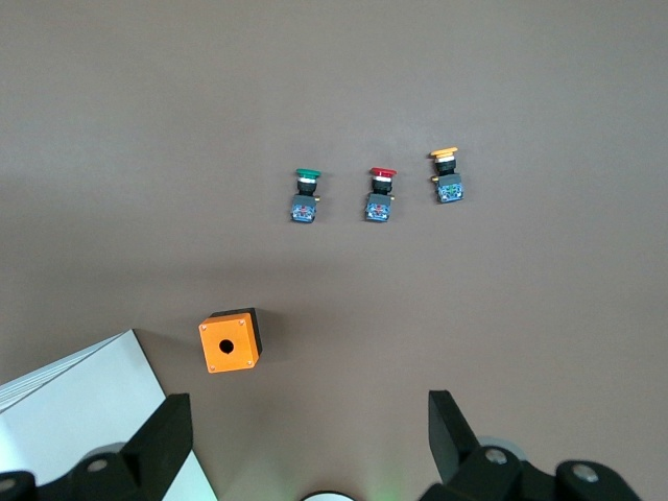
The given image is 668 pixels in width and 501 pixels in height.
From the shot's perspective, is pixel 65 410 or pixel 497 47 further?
pixel 497 47

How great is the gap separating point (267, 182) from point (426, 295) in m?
0.308

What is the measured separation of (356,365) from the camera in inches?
26.28

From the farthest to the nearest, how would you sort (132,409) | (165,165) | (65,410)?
(165,165) > (132,409) > (65,410)

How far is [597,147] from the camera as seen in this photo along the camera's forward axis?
23.72 inches

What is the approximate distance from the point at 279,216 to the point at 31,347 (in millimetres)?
482

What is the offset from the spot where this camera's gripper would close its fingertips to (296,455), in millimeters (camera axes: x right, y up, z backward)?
(-57, -293, -532)

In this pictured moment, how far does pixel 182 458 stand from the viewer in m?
0.139

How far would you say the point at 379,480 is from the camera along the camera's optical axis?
2.291ft

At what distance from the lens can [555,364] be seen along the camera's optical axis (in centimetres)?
65.6

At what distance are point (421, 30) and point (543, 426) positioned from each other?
26.05 inches

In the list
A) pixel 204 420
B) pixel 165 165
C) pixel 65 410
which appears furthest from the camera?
pixel 204 420

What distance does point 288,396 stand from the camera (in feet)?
2.230

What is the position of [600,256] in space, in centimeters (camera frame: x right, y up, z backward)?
(41.4, -0.6, -62.7)

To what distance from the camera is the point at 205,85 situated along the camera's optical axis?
60.9cm

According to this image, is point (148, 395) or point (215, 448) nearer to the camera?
point (148, 395)

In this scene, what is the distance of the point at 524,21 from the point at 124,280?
73.1cm

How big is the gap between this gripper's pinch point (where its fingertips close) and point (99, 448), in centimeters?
47.5

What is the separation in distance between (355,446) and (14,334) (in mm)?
609

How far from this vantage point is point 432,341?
2.155ft

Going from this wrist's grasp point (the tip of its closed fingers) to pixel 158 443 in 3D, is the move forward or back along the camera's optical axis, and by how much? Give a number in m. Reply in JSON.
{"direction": "back", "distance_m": 0.043}

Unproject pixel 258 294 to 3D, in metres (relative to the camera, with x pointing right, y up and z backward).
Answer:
(-0.126, -0.069, -0.655)

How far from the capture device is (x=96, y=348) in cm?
63.0

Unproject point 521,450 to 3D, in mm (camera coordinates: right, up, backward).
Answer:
(314, -337, -680)

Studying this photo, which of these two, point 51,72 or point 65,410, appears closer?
point 65,410

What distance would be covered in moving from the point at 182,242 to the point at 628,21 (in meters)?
0.741

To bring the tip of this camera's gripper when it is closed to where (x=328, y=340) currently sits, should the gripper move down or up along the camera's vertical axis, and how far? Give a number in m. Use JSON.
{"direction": "down", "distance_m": 0.086}
